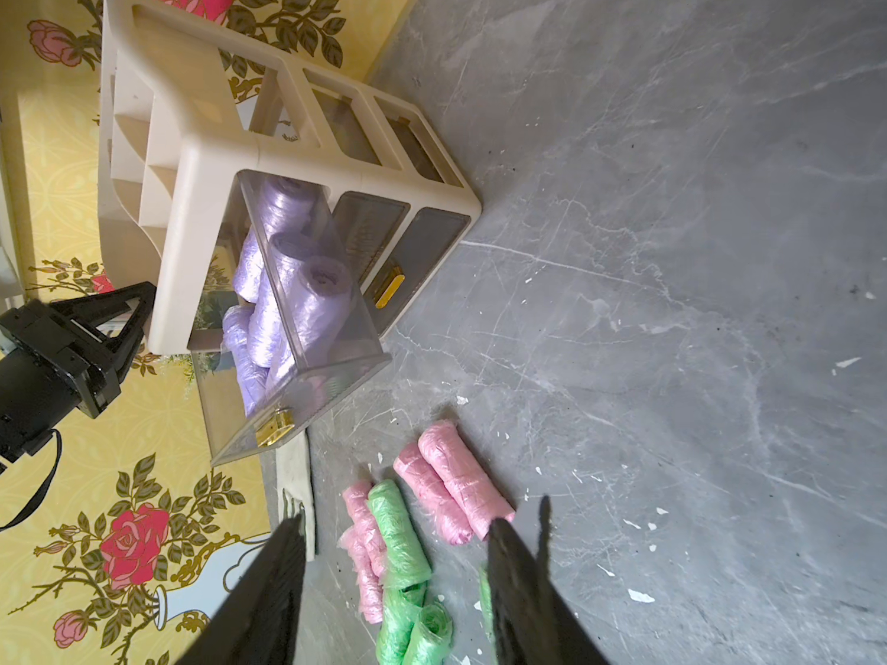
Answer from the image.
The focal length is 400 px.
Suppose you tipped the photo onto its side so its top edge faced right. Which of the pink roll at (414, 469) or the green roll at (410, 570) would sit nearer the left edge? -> The green roll.
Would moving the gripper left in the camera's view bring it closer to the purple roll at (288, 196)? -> Yes.
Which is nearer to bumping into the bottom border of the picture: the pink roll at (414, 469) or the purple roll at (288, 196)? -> The pink roll.
